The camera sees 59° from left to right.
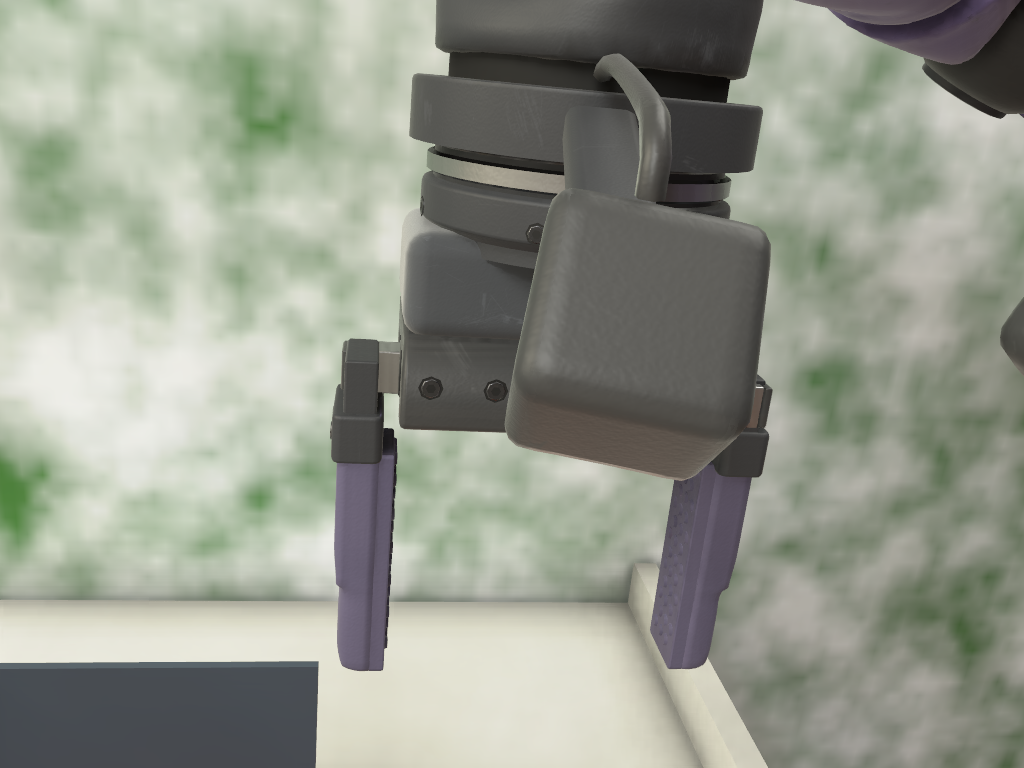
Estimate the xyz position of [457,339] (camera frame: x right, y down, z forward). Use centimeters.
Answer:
(-1.1, -0.9, 17.7)

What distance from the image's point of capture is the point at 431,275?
171mm

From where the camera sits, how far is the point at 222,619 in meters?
0.549

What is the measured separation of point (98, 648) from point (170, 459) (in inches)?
4.40

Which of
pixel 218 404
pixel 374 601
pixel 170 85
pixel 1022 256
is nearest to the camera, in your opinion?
pixel 374 601

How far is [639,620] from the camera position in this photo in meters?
0.582

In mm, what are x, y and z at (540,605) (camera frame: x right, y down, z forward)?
(19, 145, 595)

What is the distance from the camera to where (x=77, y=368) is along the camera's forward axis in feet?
1.666

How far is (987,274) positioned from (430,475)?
1.204ft

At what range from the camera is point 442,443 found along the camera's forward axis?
552 millimetres

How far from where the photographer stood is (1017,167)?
544 mm

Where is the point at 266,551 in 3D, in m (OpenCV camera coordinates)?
(-0.151, 0.103, 0.560)

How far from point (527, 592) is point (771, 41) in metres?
0.363

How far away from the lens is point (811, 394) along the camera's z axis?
575 millimetres

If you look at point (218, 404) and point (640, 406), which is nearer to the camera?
point (640, 406)

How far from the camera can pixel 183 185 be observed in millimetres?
483

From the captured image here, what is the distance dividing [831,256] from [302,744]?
40.8cm

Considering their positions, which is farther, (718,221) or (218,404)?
(218,404)

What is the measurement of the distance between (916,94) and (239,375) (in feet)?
1.378

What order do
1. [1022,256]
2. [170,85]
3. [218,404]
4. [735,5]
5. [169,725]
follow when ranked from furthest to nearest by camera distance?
[1022,256]
[218,404]
[170,85]
[169,725]
[735,5]

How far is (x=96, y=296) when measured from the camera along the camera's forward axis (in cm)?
49.6

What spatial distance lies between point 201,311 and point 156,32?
0.145 metres

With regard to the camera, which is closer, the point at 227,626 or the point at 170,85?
the point at 170,85
